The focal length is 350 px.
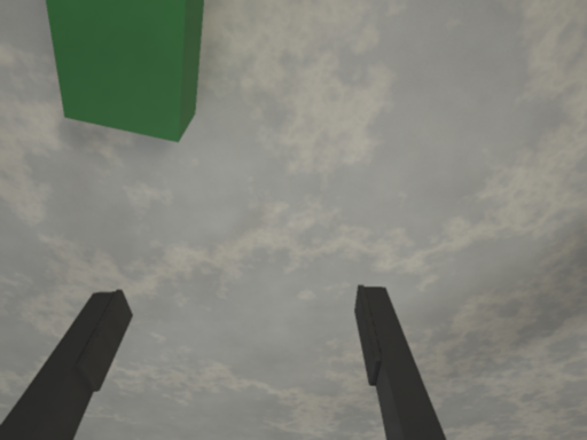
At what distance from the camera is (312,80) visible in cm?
19.2

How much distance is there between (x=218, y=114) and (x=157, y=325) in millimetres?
222

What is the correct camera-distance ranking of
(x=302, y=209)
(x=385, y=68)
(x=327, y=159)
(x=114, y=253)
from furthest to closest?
1. (x=114, y=253)
2. (x=302, y=209)
3. (x=327, y=159)
4. (x=385, y=68)

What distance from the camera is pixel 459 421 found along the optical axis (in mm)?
455

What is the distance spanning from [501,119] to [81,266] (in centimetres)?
31.6

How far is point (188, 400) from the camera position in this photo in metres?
0.423

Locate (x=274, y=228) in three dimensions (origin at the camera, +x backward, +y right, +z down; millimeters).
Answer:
(-257, -14, 6)

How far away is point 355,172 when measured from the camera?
227 mm

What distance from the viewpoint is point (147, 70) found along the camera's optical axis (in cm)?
15.3

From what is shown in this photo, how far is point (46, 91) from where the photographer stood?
19.6 cm

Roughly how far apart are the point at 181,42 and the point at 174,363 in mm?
329

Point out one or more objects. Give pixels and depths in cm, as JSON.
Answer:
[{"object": "block", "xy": [128, 62], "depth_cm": 15.1}]

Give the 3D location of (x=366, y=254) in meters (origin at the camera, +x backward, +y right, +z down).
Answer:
(-0.273, 0.056, 0.027)

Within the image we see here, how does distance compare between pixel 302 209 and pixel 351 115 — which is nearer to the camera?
pixel 351 115

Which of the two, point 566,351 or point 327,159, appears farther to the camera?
point 566,351

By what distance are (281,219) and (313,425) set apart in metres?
0.349

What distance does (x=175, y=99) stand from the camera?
0.528 ft

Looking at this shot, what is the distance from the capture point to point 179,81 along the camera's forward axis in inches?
6.15
